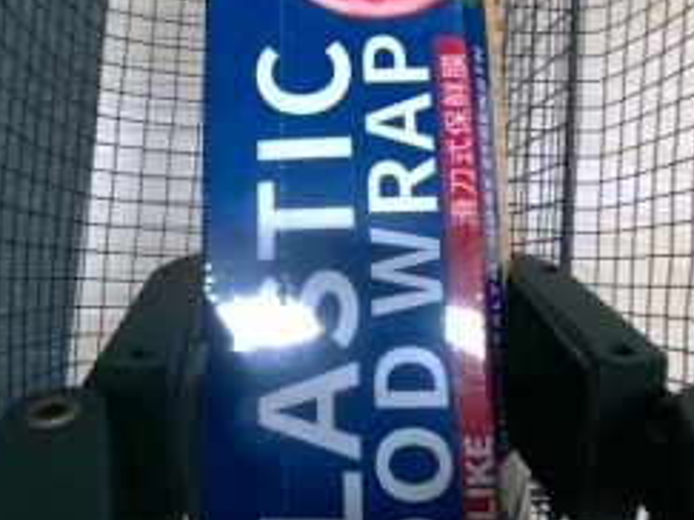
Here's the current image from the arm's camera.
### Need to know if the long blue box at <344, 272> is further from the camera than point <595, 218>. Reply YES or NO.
NO

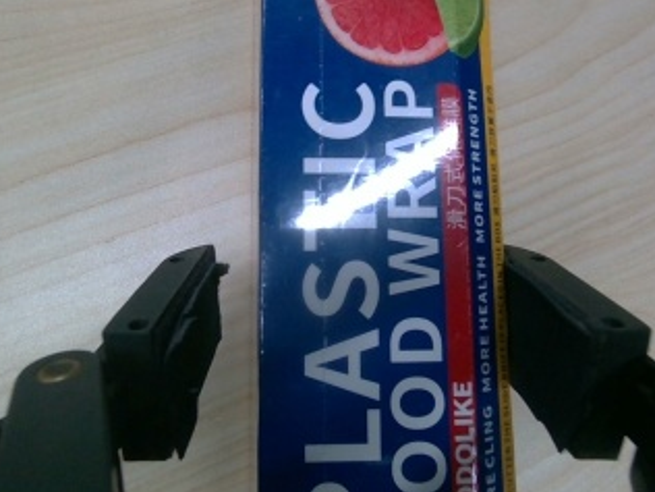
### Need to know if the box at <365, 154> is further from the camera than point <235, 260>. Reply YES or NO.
NO

